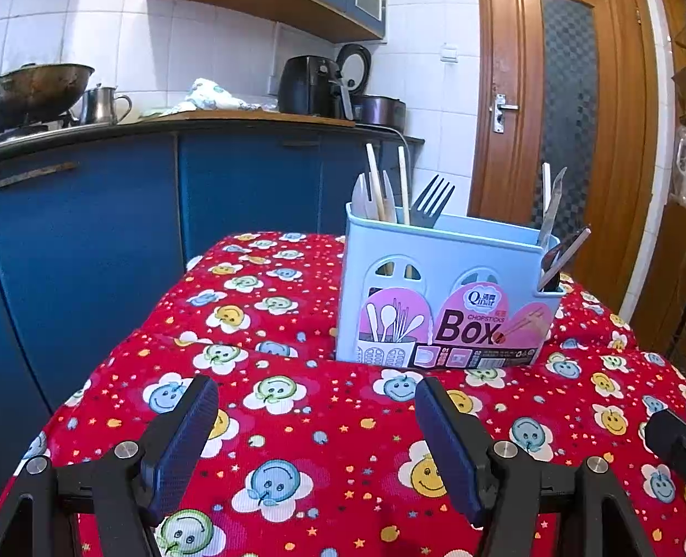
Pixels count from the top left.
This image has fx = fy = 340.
- range offset the surface at (490,393) behind the red smiley tablecloth at (328,465): 5.6 cm
- excess range of the surface at (320,329) relative to the light blue utensil box at (443,294): 7.8 cm
- depth diff the surface at (253,301) - the surface at (120,426): 16.5 cm
